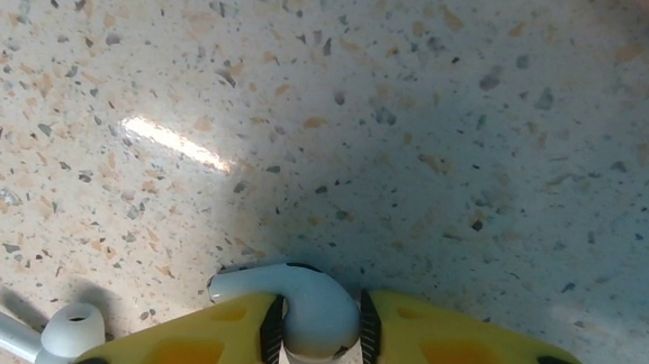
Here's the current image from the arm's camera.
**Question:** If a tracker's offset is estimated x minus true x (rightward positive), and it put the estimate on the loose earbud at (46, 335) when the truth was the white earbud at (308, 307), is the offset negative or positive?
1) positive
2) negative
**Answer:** 2) negative

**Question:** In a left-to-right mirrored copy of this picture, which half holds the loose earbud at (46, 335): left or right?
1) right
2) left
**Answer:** 1) right

